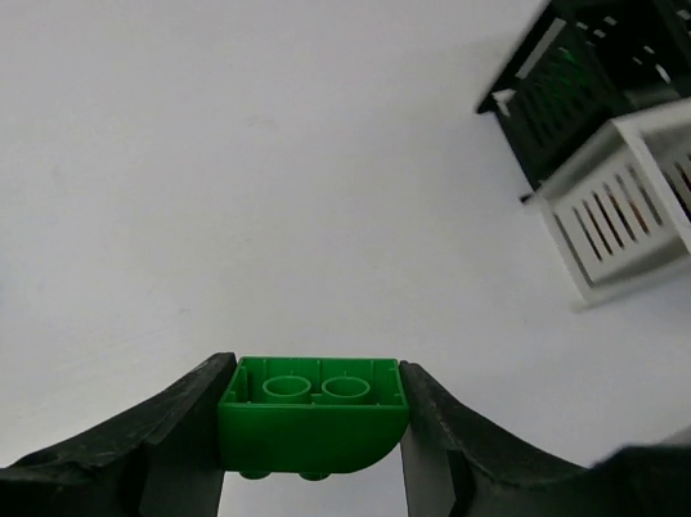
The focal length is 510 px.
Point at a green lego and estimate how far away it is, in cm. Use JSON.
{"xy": [314, 418], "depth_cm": 12.3}
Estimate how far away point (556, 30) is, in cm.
38.7
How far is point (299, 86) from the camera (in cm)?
46.5
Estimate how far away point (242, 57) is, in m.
0.464
